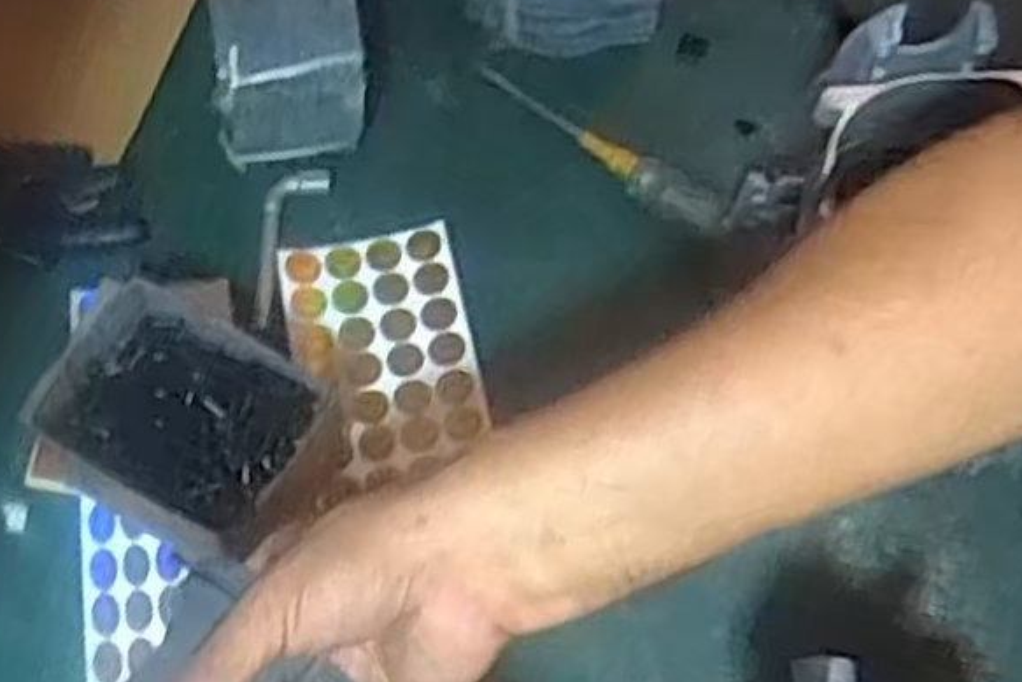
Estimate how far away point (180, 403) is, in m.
0.63
